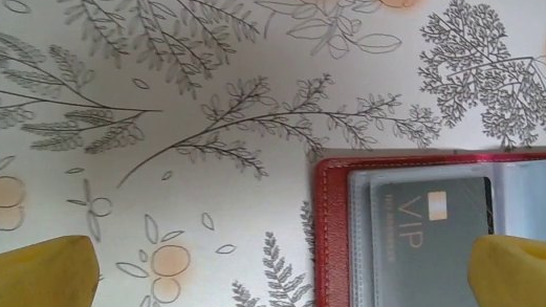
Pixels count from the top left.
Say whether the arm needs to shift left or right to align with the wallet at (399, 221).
Hmm, right.

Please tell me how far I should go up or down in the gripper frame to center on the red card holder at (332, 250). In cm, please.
The gripper should go 5 centimetres down.

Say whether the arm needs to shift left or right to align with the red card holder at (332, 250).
Hmm, right.

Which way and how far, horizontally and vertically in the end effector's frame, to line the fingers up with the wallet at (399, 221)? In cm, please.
It's 4 centimetres right and 5 centimetres down.

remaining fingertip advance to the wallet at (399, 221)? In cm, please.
6 centimetres more.

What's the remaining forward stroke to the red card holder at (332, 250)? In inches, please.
Around 2 inches to go.

